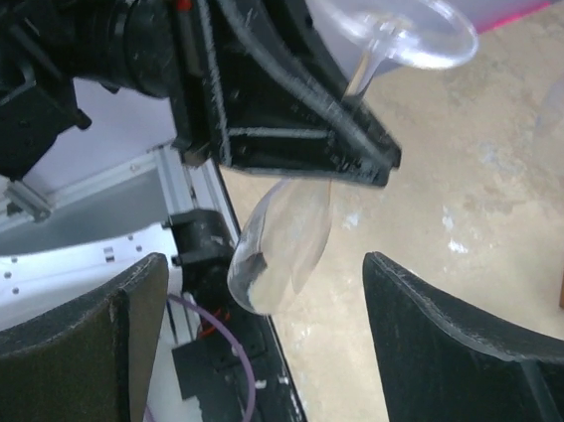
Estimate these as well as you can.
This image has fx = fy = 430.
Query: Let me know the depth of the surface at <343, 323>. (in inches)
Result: approximately 20.6 inches
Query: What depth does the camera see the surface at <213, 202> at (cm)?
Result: approximately 65.5 centimeters
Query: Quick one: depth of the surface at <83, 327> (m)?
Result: approximately 0.082 meters
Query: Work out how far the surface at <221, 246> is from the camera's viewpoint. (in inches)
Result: approximately 17.8 inches
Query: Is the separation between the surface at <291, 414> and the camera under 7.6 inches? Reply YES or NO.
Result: NO
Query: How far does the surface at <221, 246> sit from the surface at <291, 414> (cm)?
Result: approximately 20.6 centimeters
